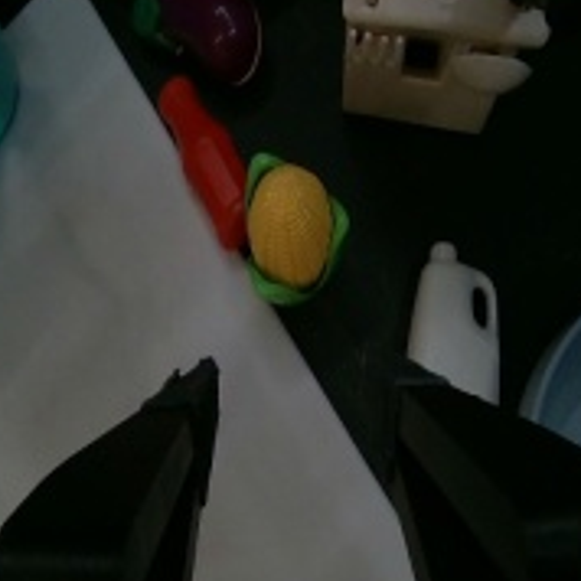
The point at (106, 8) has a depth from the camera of 298mm.
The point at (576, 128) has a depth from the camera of 262mm.
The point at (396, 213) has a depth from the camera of 264mm.
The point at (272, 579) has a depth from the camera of 239mm.
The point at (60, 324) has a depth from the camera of 271mm.
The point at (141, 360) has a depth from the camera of 263mm.
